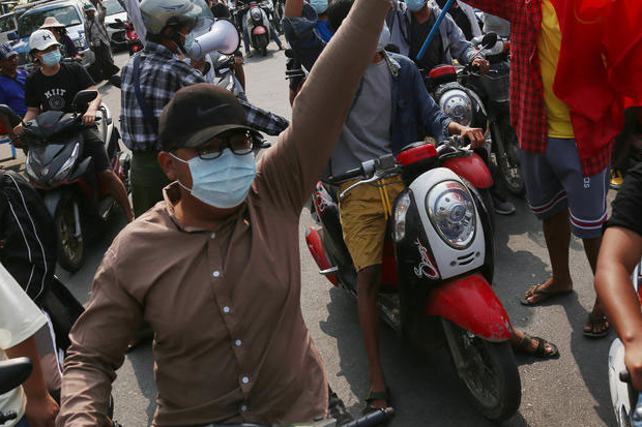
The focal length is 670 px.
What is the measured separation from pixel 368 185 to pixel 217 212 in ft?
5.55

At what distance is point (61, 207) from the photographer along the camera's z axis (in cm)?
566

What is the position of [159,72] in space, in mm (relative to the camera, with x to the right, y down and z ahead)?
(-973, -851, 4019)

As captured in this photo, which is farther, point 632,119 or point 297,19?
point 632,119

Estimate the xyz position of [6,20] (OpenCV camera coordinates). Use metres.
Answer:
(-9.41, -5.80, 19.86)

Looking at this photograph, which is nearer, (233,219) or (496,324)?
(233,219)

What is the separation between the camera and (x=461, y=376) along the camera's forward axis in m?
3.34

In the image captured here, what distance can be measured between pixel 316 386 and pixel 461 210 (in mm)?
1421

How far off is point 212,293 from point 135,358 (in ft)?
9.42

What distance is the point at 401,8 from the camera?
5.72 m

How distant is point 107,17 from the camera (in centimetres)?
1966

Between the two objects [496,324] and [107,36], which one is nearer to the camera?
[496,324]

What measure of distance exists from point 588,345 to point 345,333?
4.77 feet

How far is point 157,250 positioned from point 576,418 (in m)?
2.26

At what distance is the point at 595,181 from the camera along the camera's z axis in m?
3.68

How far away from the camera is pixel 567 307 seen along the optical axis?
4.13 metres

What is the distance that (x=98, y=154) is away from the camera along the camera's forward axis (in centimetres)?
606

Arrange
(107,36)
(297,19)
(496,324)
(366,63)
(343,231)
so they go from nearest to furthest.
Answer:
(366,63) → (496,324) → (343,231) → (297,19) → (107,36)

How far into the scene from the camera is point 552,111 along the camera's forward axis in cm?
372

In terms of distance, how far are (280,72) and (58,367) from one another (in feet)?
36.6

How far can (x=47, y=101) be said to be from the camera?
6.11 metres

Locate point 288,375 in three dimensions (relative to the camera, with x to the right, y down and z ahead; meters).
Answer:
(-0.10, 0.47, 1.95)

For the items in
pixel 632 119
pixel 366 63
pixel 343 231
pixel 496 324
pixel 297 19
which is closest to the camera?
pixel 366 63
